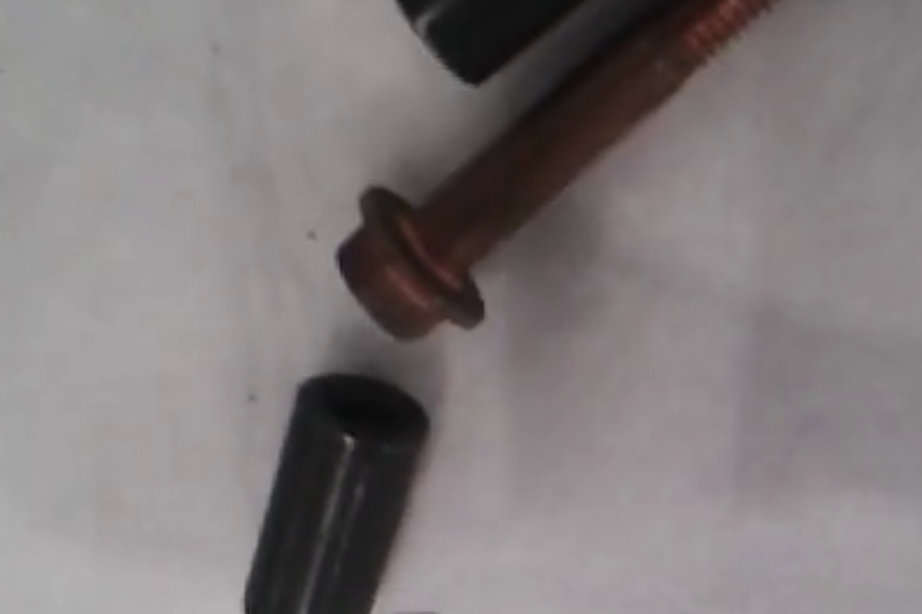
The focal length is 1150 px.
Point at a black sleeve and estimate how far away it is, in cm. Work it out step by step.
Position in the image: (338, 508)
Opposite edges: (271, 496), (397, 531)
Span in the image = √((397 - 271)² + (531 - 496)²) = 131 px
Actual span ≈ 1.8 cm
Distance = focal length × actual span / span in the image = 1150 × 1.8 / 131 = 15.8 cm
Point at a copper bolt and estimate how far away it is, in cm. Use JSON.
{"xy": [590, 110], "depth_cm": 13.1}
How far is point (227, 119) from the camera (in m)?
0.155
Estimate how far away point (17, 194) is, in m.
0.164
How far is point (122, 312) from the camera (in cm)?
16.7
